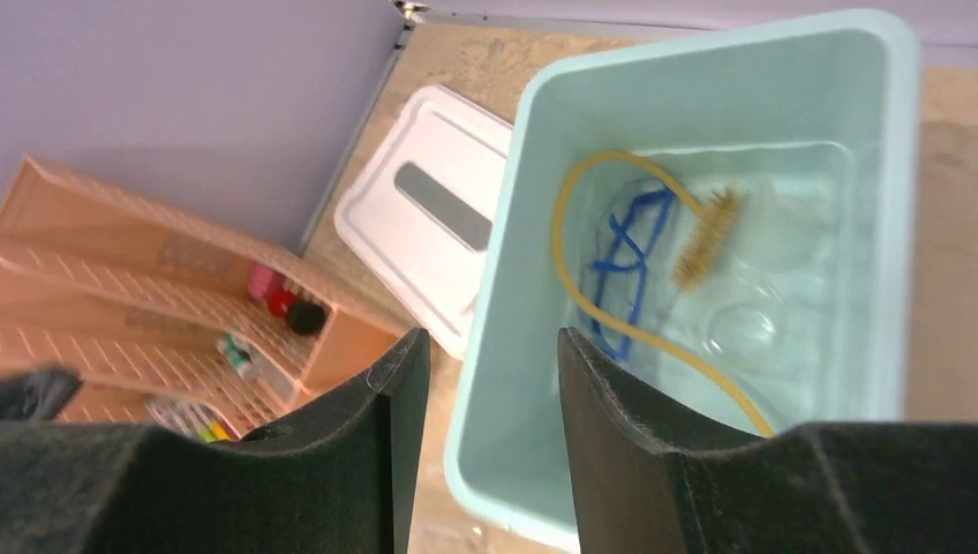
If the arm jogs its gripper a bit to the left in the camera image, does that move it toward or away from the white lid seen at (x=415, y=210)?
toward
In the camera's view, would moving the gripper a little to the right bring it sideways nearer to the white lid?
no
